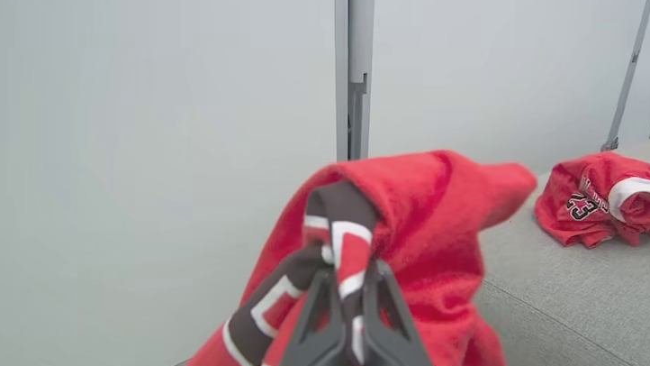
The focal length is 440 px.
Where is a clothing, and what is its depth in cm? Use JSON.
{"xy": [611, 195], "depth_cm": 47.3}
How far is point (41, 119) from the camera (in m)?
0.48
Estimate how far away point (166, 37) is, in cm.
53.4
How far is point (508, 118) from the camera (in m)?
1.06
